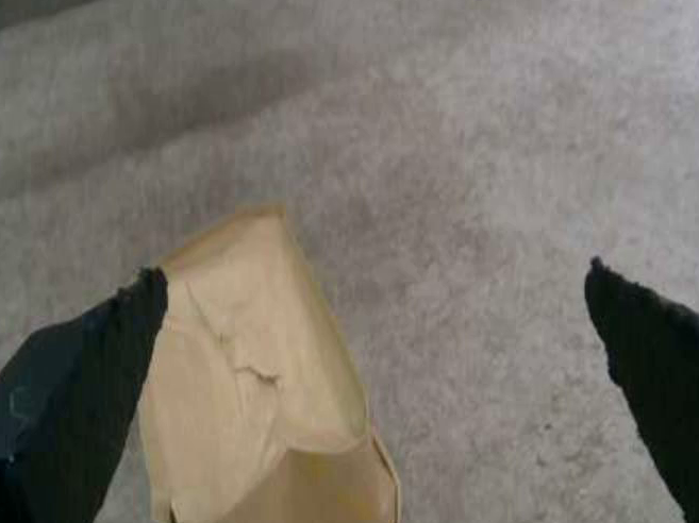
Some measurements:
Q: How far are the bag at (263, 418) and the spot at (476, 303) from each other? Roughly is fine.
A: Approx. 0.16 m
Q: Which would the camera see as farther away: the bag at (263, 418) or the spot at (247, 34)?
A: The spot at (247, 34)
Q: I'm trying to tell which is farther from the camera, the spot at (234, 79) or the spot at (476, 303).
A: The spot at (234, 79)
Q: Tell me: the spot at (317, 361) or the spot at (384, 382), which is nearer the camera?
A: The spot at (317, 361)
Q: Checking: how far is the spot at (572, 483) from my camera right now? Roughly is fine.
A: Approx. 0.26 m
